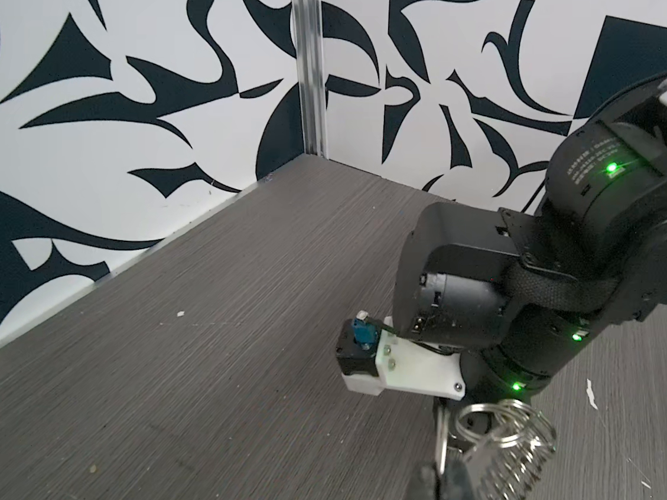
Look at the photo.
depth order the spot at (500, 225) vs the spot at (108, 139) - farther	The spot at (108, 139)
d(the spot at (510, 490), the spot at (500, 225))	0.17 metres
the spot at (150, 120) z-depth	0.58 metres
point-to-point distance the spot at (108, 139)–the spot at (357, 81)	0.39 metres
the spot at (357, 81) distance from lens	0.74 metres
estimated 3D distance, the spot at (271, 39) to the spot at (113, 223)	0.36 metres
camera-to-spot at (271, 39) distance	0.70 metres
sensor-to-spot at (113, 223) distance	0.58 metres
